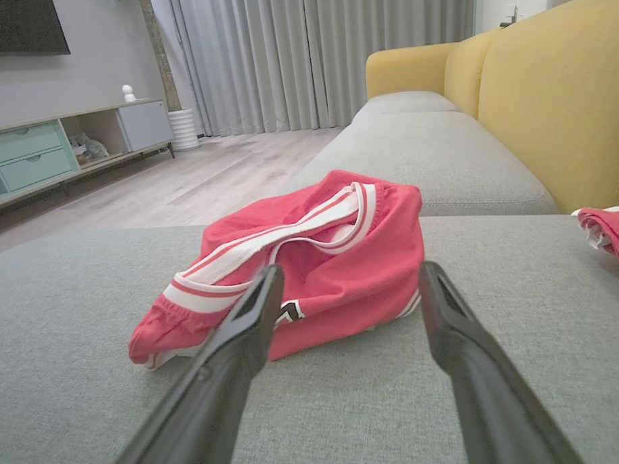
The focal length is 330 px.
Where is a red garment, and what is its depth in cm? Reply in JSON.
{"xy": [319, 261], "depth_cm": 23.7}
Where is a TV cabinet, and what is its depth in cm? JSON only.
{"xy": [15, 160], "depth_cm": 171.7}
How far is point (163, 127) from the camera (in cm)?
275.2
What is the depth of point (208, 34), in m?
3.390
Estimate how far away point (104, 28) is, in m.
2.567
